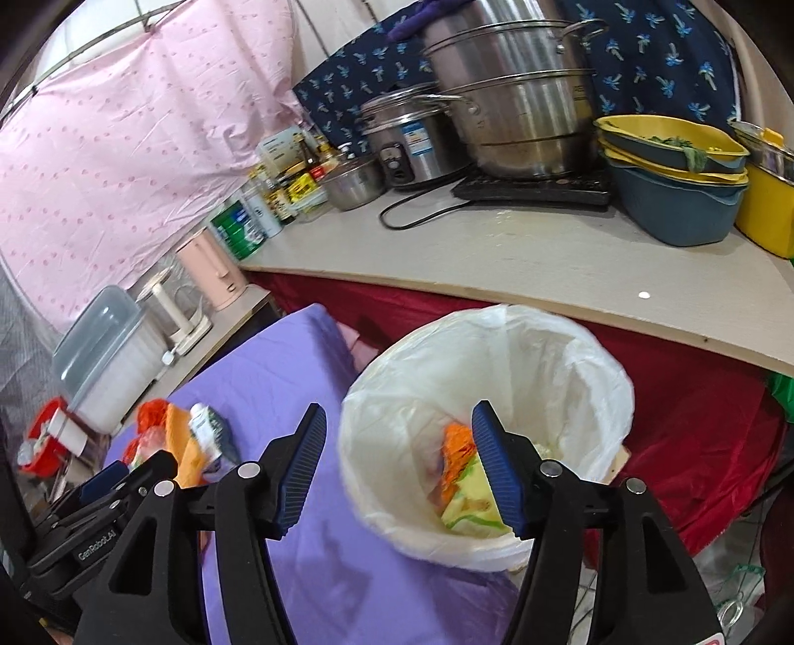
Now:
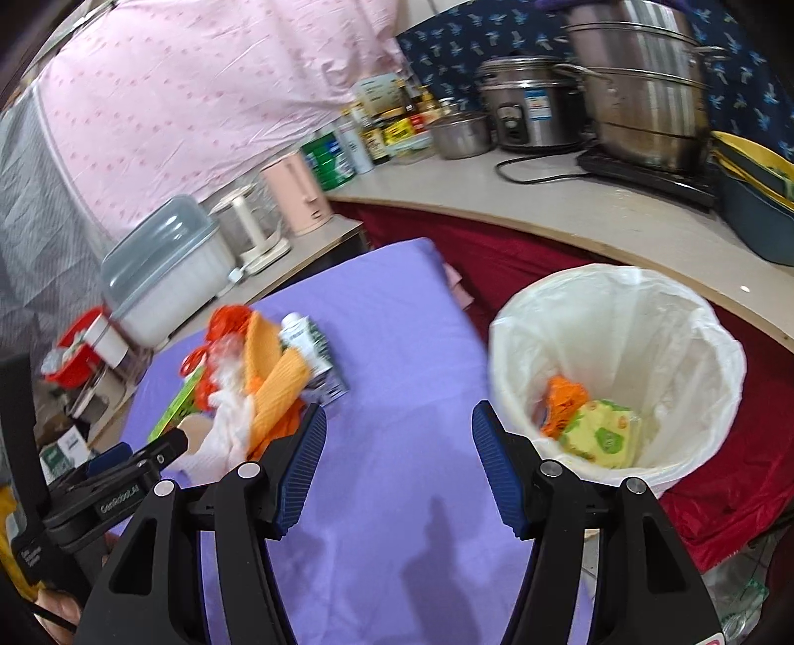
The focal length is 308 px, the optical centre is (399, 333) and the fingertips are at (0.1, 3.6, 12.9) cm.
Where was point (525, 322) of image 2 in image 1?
[383, 389]
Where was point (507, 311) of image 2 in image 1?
[359, 384]
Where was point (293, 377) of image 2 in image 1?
[190, 467]
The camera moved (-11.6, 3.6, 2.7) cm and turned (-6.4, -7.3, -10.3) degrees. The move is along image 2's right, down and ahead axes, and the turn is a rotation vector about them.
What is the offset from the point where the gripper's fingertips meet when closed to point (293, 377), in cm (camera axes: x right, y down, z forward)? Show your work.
Match in image 1: (190, 467)
Lens distortion: too large to triangulate
Depth by eye: about 27.8 cm
Right of the camera: about -10.1 cm
Down from the camera: about 4.2 cm
From the fingertips = (right, down, depth) - fingertips = (-10.1, 4.2, 27.8) - (0.1, 3.6, 12.9) = (-10.2, 0.6, 14.9) cm
Between the fingers? no
